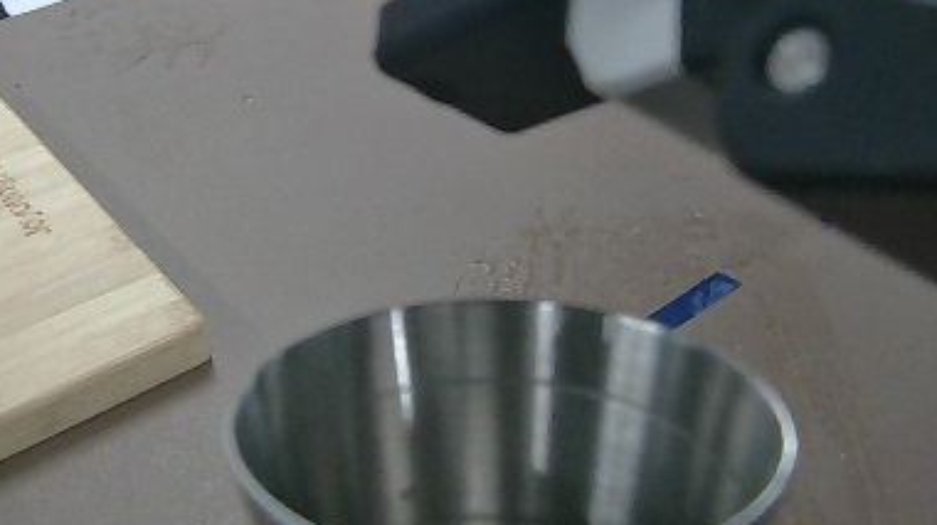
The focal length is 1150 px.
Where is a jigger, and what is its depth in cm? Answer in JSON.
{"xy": [511, 501], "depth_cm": 14.2}
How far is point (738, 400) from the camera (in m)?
0.123
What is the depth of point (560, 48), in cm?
11.7
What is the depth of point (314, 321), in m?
0.407
